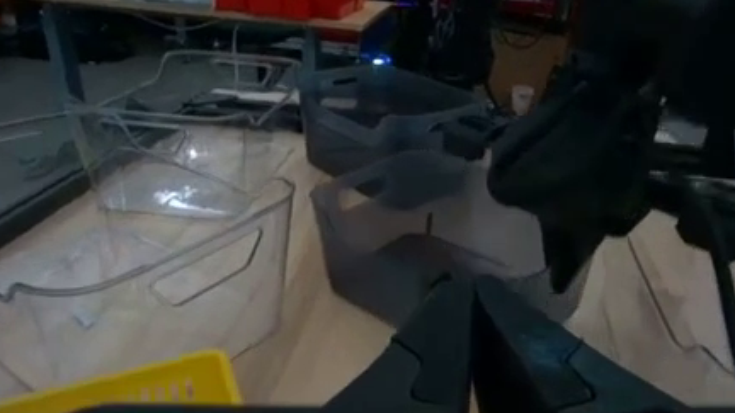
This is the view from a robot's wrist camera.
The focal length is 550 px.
Looking at this photo, what's the depth of pixel (237, 367) in millimetres? Tell me briefly.
Answer: 377 millimetres, roughly.
I'd like to know which is nearer the camera: pixel (237, 238) or pixel (570, 192). Answer in a sentence.
Answer: I'd say pixel (570, 192).
Pixel (615, 213) — depth in millimetres? Answer in a sentence.
Answer: It's roughly 275 millimetres from the lens.
